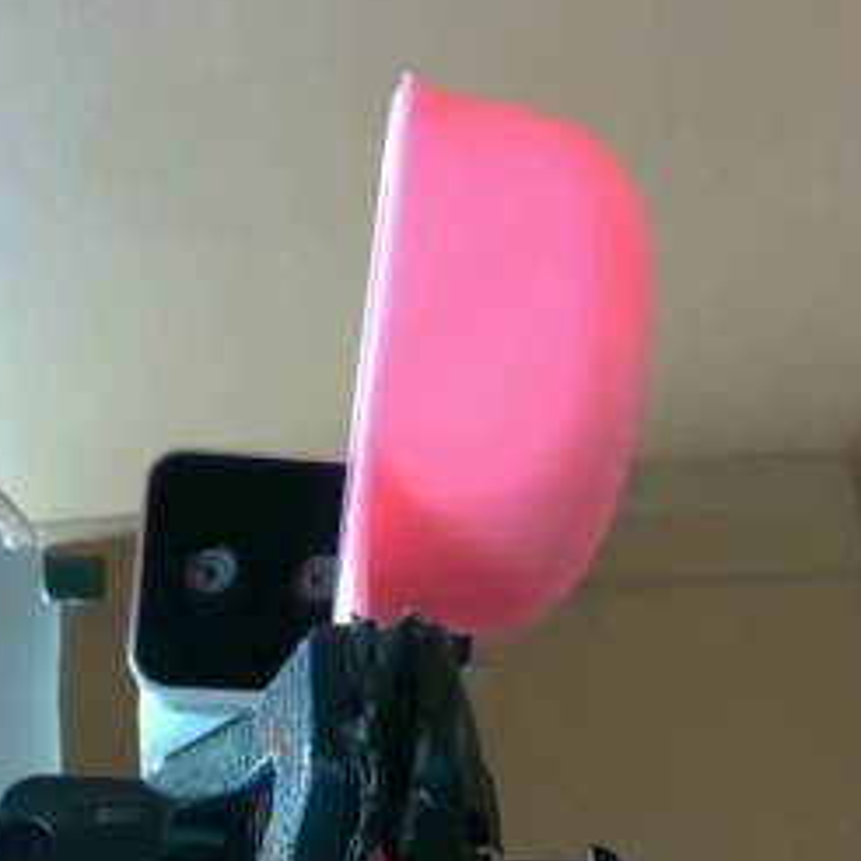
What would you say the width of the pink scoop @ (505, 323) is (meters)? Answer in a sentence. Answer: For the pink scoop @ (505, 323), the width is 0.032 m.
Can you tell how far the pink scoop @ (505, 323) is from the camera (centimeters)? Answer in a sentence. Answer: The range from the camera to the pink scoop @ (505, 323) is 12.4 cm.
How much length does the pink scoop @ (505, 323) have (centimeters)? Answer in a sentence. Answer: The estimate for the length of the pink scoop @ (505, 323) is 6.1 cm.
